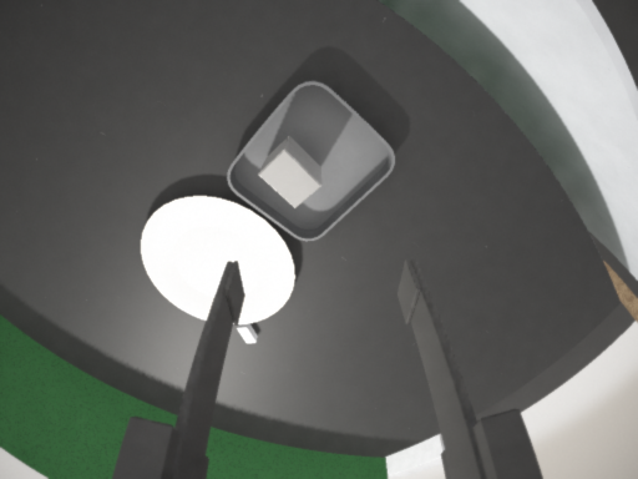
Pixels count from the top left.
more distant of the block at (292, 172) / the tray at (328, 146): The tray.
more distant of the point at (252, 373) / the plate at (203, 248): The point at (252, 373).
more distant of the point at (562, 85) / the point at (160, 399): The point at (160, 399).
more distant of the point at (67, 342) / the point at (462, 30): The point at (67, 342).
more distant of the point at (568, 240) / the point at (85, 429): The point at (85, 429).
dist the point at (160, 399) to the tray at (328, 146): 90.5 cm.
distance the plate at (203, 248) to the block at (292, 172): 20.6 cm.
